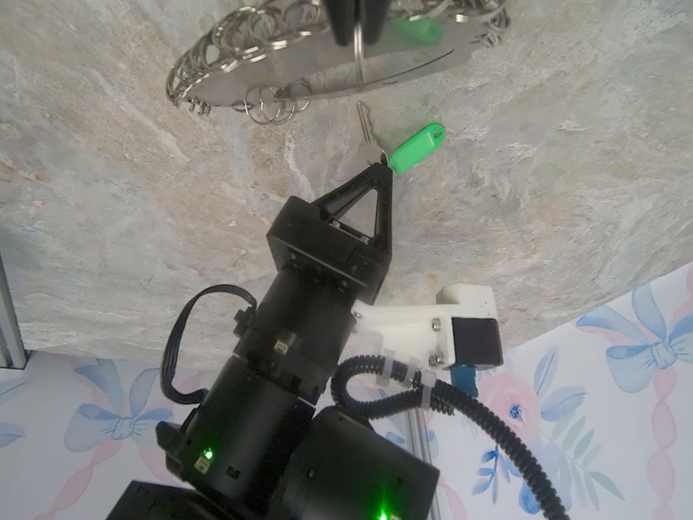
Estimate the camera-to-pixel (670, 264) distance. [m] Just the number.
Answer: 0.443
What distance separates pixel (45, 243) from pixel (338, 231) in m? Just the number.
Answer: 0.318
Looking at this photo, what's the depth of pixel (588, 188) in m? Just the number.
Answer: 0.324
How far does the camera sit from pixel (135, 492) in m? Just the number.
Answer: 0.165
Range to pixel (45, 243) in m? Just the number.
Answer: 0.351
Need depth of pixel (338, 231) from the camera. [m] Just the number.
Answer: 0.197
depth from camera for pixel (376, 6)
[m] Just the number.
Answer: 0.074
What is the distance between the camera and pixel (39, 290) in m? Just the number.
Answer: 0.413
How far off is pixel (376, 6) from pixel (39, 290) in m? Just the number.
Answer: 0.489
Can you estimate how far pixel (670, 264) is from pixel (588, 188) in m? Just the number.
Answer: 0.229
